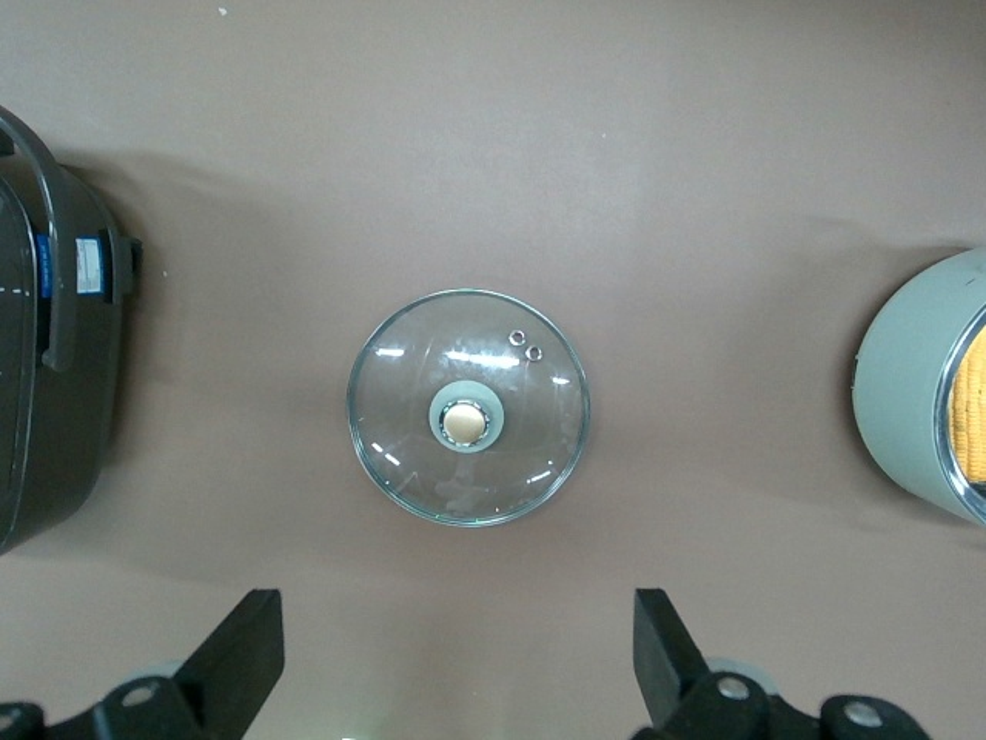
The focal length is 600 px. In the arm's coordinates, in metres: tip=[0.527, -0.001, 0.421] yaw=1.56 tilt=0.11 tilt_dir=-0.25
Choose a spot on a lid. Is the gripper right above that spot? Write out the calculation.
Lid: pixel (470, 407)
Where the gripper would land: (498, 354)
Offset right in the picture ≈ -0.025 m
Offset up in the picture ≈ -0.040 m
Picture right, in the arm's axes = (cos(yaw), sin(yaw)) = (cos(1.56), sin(1.56)) = (0.011, 1.000)
Picture up, in the arm's axes = (-sin(yaw), cos(yaw)) = (-1.000, 0.011)
Move = offset right × picture right + offset up × picture up = -0.025 × (0.011, 1.000) + (-0.040) × (-1.000, 0.011) = (0.040, -0.025) m
Target = tip + move = (0.527, -0.001) + (0.040, -0.025) = (0.567, -0.026) m
Length of the move = √(0.040² + (-0.025)²) = 0.047 m
Lined up (within 0.02 m)? 0.047 ≥ 0.02, so no
